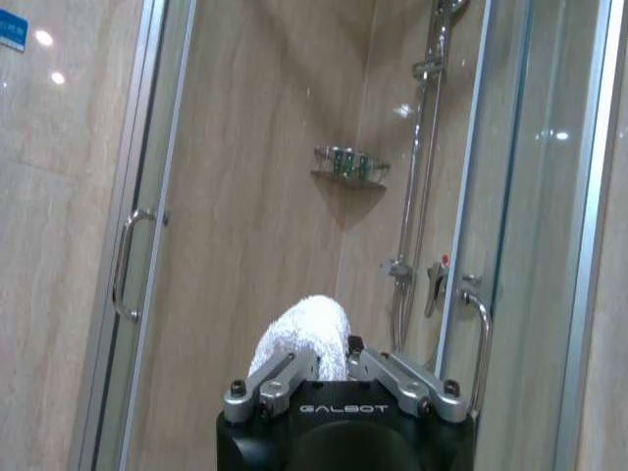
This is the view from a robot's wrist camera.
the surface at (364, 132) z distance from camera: 1.362 m
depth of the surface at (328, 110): 1.309 m
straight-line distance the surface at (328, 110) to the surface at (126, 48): 0.719 m
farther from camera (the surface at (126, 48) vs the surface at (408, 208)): the surface at (408, 208)
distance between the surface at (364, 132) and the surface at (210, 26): 0.667 m
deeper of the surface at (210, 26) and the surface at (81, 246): the surface at (210, 26)
